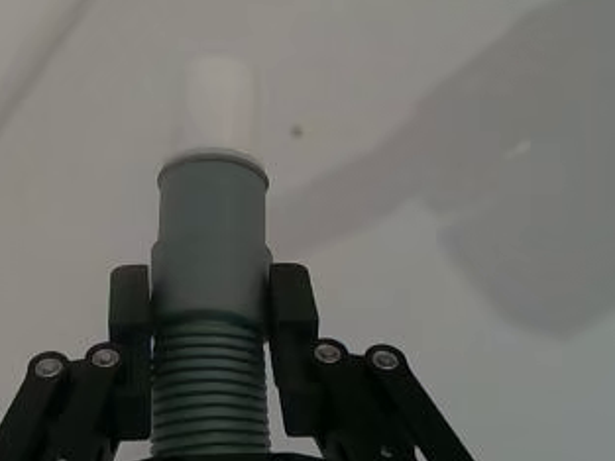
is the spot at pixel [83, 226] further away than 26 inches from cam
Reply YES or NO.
NO

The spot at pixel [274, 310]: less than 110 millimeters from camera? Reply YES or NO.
NO

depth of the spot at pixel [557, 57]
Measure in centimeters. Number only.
26

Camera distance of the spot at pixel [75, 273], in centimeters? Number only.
25

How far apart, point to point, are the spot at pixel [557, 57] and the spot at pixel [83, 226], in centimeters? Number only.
17

